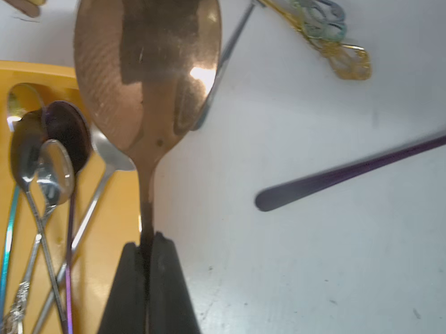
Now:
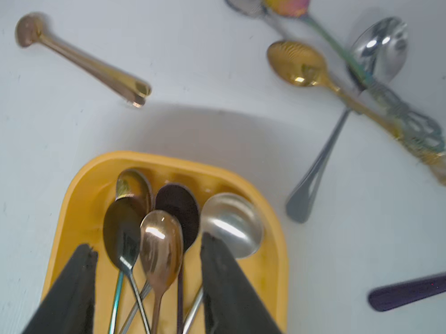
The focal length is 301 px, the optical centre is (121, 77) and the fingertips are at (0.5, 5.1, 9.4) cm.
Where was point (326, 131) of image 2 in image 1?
[229, 29]
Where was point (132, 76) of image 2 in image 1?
out of view
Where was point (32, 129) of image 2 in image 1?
out of view
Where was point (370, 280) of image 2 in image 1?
[258, 182]
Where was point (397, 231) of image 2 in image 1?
[289, 130]
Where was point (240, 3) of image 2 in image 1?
out of view
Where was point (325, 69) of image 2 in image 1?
out of view
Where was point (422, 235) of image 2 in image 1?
[314, 132]
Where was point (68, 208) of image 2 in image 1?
out of view
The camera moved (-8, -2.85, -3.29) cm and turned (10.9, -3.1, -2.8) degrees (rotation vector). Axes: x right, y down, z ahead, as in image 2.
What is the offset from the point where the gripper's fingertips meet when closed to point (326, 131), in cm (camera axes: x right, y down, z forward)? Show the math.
Match in image 1: (229, 29)
Lens distortion: small
With the camera's turn undone = (229, 29) rotated by (-10.9, 3.1, 2.8) degrees = (247, 92)
Disparity in x = 247 - 326 = -79 px
Pixels from centre = 247 - 121 = 126 px
Depth = (focal length * move right - pixels from centre * move ahead) / disparity = (301 * (-8) - 126 * (-3.29)) / (-79) = (-2408 - (-414.54)) / (-79) = -1993.46 / (-79) = 25.2 cm
Right of the camera ≈ 17.1 cm
Down from the camera ≈ 4.2 cm
From the fingertips = (right, down, depth) - fingertips = (17.1, 4.2, 25.2) - (0.5, 5.1, 9.4) = (16.6, -0.9, 15.8) cm
Would closing now pinch that exact spot? no
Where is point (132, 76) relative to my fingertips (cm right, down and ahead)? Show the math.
Match in image 1: out of view, so can't triangulate
Estimated depth ≈ 31.9 cm
Right of the camera = (x - centre x) * depth / focal length = (132 - 121) * 31.9 / 301 = 1.2 cm
Down from the camera = (y - centre y) * depth / focal length = (76 - 77) * 31.9 / 301 = -0.1 cm
From the fingertips = (right, down, depth) - fingertips = (1.2, -0.1, 31.9) - (0.5, 5.1, 9.4) = (0.7, -5.2, 22.5) cm
Would closing now pinch that exact spot? no
